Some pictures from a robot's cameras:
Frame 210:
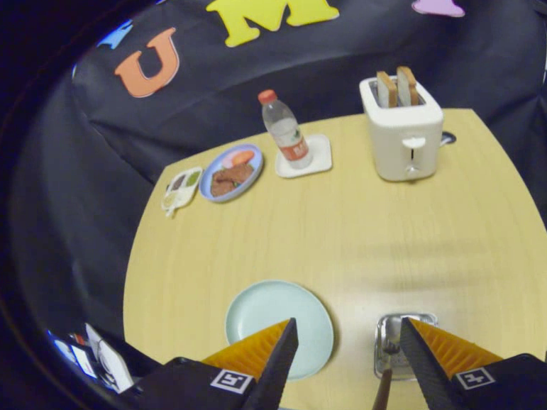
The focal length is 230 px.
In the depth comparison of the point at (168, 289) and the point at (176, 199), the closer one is the point at (168, 289).
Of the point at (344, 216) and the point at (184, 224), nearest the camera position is the point at (344, 216).
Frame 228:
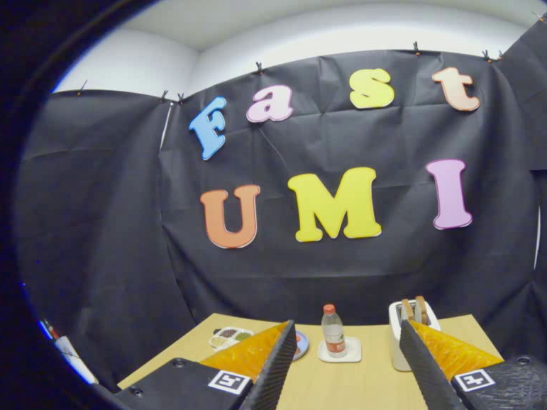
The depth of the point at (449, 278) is 0.642 metres.
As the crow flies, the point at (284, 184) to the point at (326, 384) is 0.824 metres.
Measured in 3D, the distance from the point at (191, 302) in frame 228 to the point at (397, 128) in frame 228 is 1.391 metres.
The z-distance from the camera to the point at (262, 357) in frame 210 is 0.090 metres.
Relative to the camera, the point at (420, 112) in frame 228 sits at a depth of 0.707 metres.
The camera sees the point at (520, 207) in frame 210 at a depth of 0.241 metres.
